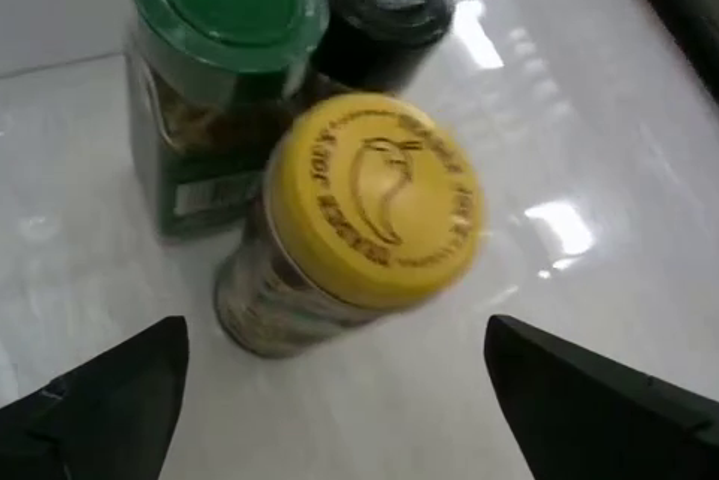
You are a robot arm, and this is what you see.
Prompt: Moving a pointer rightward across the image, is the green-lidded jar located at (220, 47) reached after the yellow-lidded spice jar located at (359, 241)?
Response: No.

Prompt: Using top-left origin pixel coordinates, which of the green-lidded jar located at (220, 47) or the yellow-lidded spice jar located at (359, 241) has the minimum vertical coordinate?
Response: The green-lidded jar.

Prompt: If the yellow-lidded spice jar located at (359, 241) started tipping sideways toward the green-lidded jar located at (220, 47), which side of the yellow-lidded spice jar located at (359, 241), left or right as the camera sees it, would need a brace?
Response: Left.

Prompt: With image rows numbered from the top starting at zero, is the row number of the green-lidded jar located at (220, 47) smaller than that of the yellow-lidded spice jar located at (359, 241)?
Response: Yes.

